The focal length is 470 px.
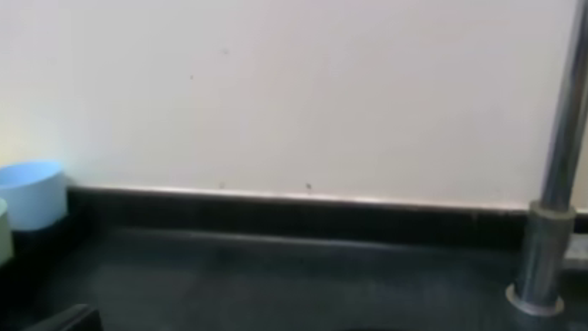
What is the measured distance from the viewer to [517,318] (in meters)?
0.378

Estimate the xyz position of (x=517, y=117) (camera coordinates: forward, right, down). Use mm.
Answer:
(452, 225, -49)

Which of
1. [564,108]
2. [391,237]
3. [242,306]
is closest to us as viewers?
[564,108]

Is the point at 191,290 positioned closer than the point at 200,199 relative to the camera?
Yes

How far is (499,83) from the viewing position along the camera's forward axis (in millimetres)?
444

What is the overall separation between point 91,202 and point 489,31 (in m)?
0.472

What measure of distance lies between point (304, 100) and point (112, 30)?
214 mm

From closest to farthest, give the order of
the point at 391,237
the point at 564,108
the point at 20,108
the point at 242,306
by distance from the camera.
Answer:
the point at 564,108 → the point at 242,306 → the point at 391,237 → the point at 20,108

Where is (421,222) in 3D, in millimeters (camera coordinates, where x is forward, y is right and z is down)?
(490, 137, 61)

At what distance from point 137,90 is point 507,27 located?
0.387 metres

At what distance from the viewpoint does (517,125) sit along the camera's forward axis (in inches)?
17.91

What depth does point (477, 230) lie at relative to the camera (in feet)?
1.574

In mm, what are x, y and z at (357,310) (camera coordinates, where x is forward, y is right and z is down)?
(405, 56, 128)

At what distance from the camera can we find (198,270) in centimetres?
48.0

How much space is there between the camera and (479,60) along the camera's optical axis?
44.1 centimetres

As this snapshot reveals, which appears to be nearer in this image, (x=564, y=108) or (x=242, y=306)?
(x=564, y=108)

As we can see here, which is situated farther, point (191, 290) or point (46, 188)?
point (46, 188)

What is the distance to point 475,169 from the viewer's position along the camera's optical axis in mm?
479

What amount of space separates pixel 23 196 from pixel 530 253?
491mm

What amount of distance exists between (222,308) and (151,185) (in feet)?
0.674

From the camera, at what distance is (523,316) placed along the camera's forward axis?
0.381 metres

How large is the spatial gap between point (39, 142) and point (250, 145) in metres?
0.259

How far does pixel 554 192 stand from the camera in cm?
36.9
